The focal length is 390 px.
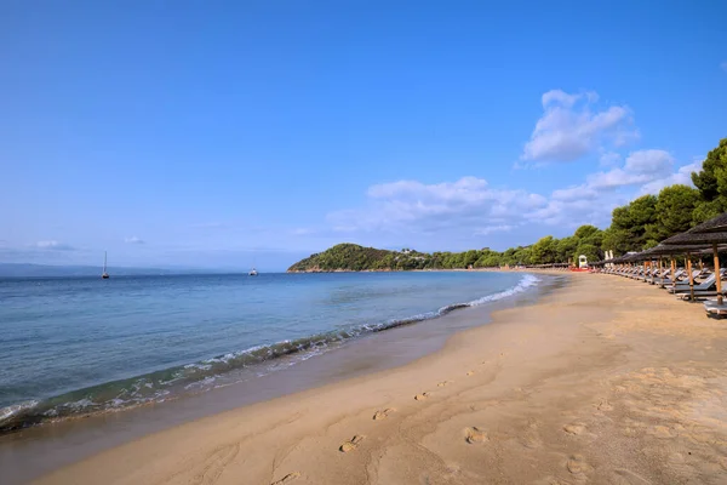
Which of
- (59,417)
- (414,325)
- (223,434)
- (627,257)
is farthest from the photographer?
(627,257)

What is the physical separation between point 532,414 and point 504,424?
1.63 feet

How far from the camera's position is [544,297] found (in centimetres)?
2277

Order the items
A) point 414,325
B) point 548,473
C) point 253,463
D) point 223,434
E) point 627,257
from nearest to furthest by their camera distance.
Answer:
point 548,473 → point 253,463 → point 223,434 → point 414,325 → point 627,257

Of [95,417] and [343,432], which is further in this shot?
[95,417]

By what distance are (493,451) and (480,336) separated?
7506 millimetres

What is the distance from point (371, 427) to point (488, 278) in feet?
223

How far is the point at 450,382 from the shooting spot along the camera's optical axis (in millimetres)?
6219

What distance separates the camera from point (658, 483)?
2.94m

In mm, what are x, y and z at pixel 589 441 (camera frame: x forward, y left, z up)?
(3695, -2139, -1886)

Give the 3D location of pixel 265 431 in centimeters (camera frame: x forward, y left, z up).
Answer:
(460, 115, -222)

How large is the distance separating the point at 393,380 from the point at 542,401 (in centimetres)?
253

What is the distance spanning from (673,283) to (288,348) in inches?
805

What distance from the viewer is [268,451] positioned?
158 inches

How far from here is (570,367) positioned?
660 cm

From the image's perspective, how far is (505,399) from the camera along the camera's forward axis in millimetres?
5141

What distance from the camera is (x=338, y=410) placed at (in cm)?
520

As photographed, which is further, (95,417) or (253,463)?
(95,417)

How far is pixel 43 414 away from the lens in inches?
224

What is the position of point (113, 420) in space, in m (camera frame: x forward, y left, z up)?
(5.50, 3.53, -2.50)

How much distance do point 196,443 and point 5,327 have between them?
50.3ft

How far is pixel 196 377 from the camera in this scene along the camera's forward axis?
7629 mm

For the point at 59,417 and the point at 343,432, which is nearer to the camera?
the point at 343,432
